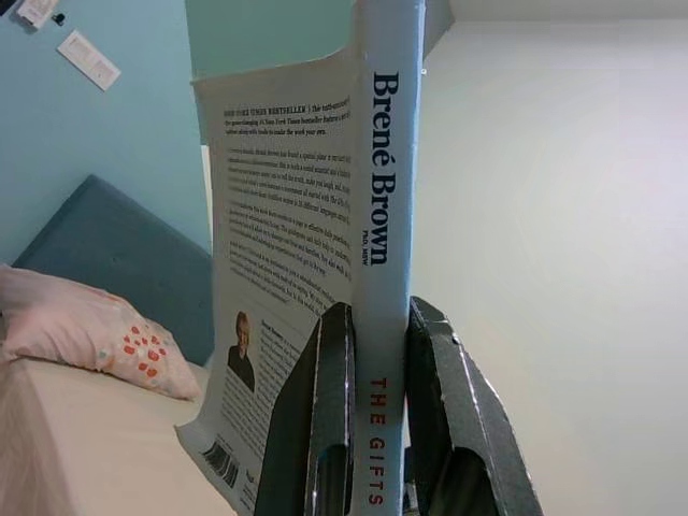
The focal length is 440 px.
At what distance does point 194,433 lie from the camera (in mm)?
230

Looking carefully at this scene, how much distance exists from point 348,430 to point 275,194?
0.11 m

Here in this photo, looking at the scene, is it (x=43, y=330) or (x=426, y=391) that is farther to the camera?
(x=43, y=330)

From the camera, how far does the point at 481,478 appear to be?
2.52 inches

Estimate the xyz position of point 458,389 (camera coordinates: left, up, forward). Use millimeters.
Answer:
(-18, -21, 73)

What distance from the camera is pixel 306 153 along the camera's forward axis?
13.6cm

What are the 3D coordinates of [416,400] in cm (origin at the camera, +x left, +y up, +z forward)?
(-1.3, -2.6, 8.3)

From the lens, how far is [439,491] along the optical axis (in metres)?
0.07

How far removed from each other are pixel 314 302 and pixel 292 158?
4.7 centimetres

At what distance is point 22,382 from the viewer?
1.01 meters

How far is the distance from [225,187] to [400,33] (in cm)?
13.9

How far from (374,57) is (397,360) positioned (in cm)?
6.0

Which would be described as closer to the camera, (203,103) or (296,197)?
(296,197)

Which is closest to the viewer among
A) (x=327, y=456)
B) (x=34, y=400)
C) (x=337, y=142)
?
(x=327, y=456)

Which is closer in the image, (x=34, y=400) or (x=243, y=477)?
(x=243, y=477)

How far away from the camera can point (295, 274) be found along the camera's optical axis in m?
0.15

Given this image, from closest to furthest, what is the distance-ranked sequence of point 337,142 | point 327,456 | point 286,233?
1. point 327,456
2. point 337,142
3. point 286,233

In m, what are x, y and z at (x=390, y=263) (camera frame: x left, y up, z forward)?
(-0.008, -0.001, 0.087)

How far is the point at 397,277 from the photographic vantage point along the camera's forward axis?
0.288 ft

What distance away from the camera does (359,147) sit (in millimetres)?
82

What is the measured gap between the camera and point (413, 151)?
0.08 m

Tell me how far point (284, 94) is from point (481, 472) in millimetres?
122

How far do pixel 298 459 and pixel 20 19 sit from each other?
150.2 centimetres
